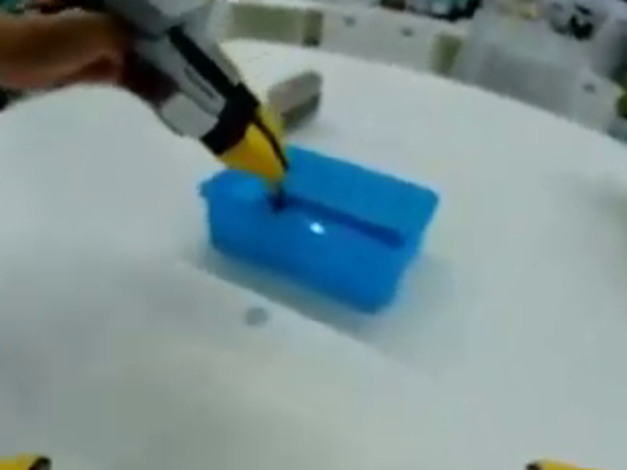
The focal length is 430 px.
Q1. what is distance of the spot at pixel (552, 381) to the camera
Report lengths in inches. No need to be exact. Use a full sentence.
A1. The distance from the camera to the spot at pixel (552, 381) is 10 inches.

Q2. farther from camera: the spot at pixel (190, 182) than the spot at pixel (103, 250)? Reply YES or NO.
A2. YES

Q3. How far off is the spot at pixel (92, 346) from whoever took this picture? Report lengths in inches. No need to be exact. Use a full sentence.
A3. Looking through the camera, the spot at pixel (92, 346) is about 10 inches away.

